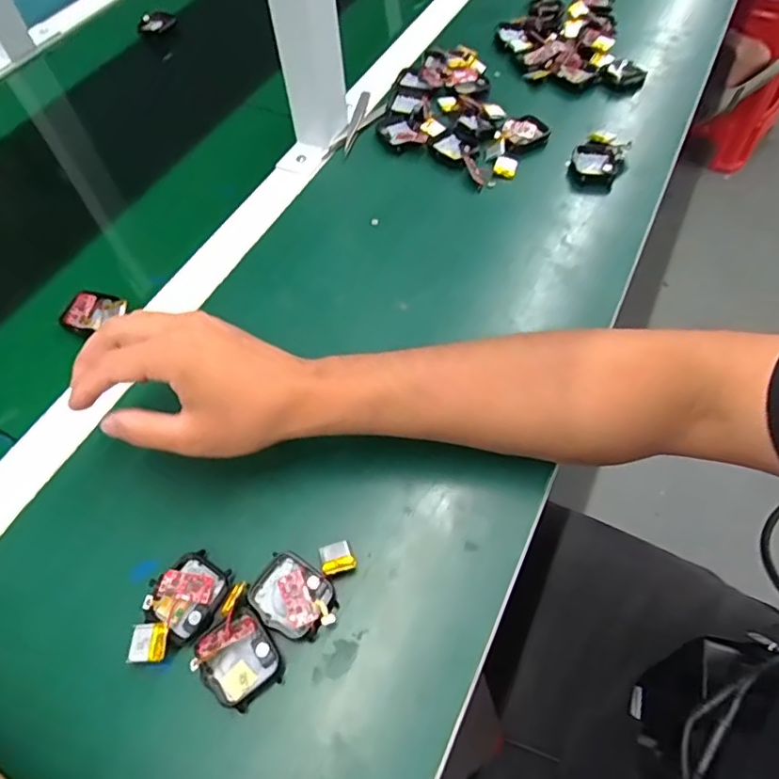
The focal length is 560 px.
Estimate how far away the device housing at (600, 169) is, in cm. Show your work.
Opposite edges: (568, 167), (624, 167)
True size across the line of sight ≈ 5.2 cm
Size in the image = 624 - 568 = 56 px
Distance = focal length · true size / size in the image = 560 · 5.2 / 56 = 52.0 cm
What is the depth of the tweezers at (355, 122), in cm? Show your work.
Opposite edges: (367, 91), (326, 158)
True size across the line of sight ≈ 7.8 cm
Size in the image = √((367 - 326)² + (158 - 91)²) = 79 px
Distance = focal length · true size / size in the image = 560 · 7.8 / 79 = 55.3 cm
